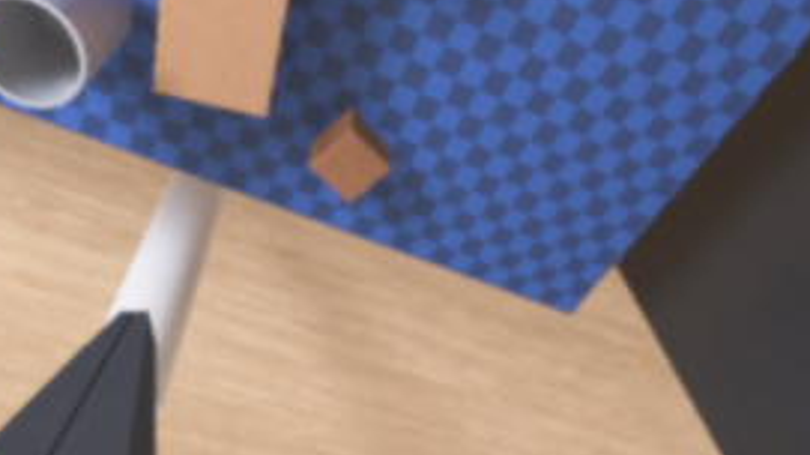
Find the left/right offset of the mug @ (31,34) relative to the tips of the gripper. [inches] Left by 6.2 inches
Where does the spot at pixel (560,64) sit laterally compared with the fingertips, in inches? Right by 8.2 inches
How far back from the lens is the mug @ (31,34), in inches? 16.9 inches
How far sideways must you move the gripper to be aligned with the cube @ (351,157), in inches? Right by 2.2 inches
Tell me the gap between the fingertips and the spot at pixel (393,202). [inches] 16.2 inches
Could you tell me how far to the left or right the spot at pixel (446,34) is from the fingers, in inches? Right by 4.8 inches
